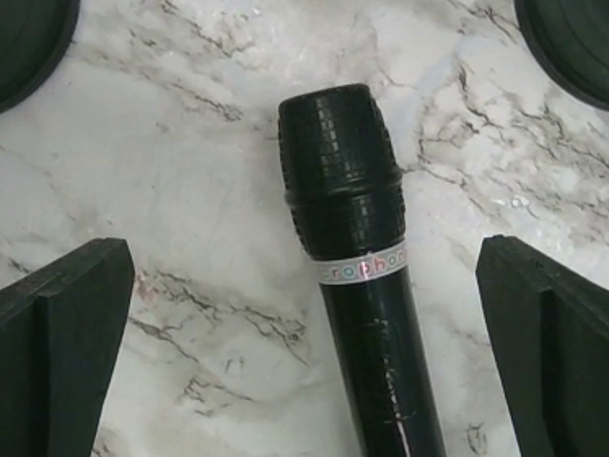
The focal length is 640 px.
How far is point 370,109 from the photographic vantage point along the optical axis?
0.230 metres

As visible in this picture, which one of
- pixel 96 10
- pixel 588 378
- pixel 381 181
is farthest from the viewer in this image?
pixel 96 10

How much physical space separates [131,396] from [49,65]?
0.463ft

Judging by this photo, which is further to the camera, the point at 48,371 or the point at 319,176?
the point at 319,176

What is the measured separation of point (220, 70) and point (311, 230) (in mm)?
81

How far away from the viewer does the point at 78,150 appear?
0.879 feet

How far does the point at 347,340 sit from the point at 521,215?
0.093 meters

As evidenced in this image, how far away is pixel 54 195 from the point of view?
270 millimetres

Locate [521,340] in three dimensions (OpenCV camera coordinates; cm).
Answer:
(4.1, 2.1, 12.0)

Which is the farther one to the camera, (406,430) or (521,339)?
(406,430)

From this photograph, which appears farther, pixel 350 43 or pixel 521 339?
pixel 350 43

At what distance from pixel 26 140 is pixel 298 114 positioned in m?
0.119

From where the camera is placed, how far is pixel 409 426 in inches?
9.57

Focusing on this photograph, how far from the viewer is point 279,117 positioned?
0.243 meters

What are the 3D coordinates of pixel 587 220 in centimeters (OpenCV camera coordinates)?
(12.1, -0.3, 26.9)

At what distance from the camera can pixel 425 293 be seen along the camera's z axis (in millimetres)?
272

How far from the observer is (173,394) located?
27.7 centimetres

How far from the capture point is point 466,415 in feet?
0.908

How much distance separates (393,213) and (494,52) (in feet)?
0.297

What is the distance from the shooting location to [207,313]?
273 millimetres

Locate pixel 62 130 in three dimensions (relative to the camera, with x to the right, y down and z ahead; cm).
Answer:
(-10.1, -4.1, 26.7)

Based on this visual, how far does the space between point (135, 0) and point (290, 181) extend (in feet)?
0.342

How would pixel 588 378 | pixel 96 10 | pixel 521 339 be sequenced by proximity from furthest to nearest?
pixel 96 10 > pixel 521 339 > pixel 588 378
